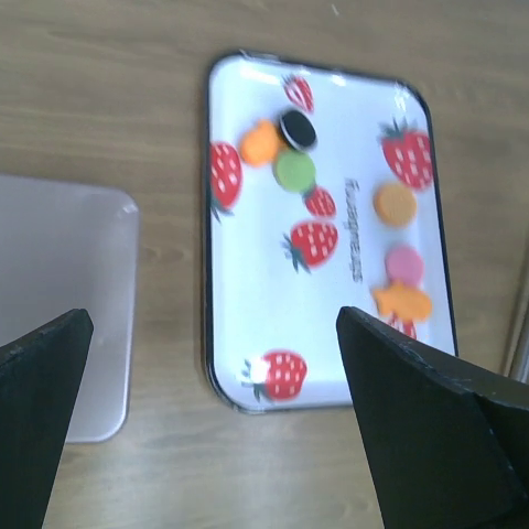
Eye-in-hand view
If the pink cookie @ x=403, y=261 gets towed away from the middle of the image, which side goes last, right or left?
Left.
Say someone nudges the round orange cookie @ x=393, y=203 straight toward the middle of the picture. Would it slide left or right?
Left.
